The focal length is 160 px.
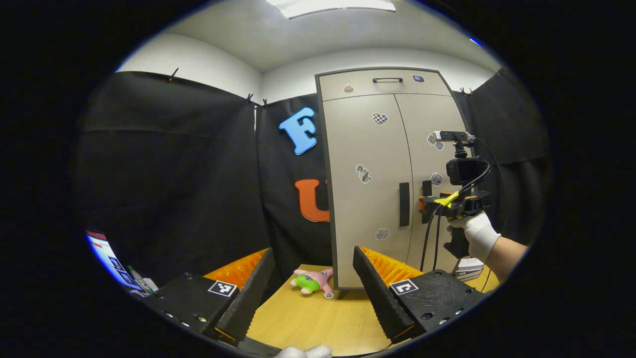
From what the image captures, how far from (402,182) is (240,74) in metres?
1.93

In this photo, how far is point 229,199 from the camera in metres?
0.78

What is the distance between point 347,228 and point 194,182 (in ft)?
2.35

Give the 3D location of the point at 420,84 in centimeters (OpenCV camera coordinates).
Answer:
(37.4, -39.4, 37.6)

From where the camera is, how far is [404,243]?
418 mm

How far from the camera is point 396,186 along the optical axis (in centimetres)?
42.4

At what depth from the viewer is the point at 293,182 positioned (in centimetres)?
104.4

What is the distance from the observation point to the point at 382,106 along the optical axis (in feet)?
1.40

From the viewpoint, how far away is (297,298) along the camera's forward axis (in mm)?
591

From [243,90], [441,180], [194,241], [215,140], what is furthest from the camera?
[243,90]

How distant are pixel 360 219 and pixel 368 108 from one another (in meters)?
0.39

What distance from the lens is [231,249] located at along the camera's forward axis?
2.365ft

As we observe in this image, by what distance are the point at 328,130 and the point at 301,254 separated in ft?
3.21

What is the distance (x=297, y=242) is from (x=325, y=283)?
427 millimetres

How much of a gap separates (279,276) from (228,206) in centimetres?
75.4

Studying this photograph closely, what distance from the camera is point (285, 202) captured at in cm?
103.5

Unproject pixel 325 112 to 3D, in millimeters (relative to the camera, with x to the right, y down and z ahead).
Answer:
(28, -257, 478)

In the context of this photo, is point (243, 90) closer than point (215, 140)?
No

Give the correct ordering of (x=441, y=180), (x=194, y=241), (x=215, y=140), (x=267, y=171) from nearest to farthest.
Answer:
1. (x=441, y=180)
2. (x=194, y=241)
3. (x=215, y=140)
4. (x=267, y=171)

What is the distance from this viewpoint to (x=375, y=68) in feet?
1.37

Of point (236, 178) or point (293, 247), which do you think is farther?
point (293, 247)

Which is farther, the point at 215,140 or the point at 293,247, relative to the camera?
the point at 293,247

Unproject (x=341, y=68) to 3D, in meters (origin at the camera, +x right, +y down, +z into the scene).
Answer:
(0.271, -1.380, 1.296)
